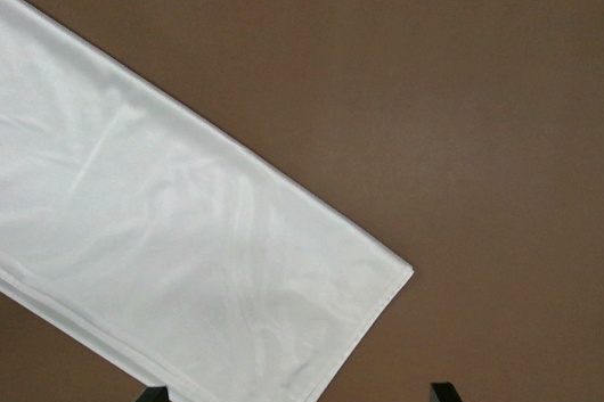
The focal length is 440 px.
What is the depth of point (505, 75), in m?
0.586
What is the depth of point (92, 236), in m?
0.606
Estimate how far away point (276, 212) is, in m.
0.600
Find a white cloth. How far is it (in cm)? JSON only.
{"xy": [119, 215], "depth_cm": 60.3}
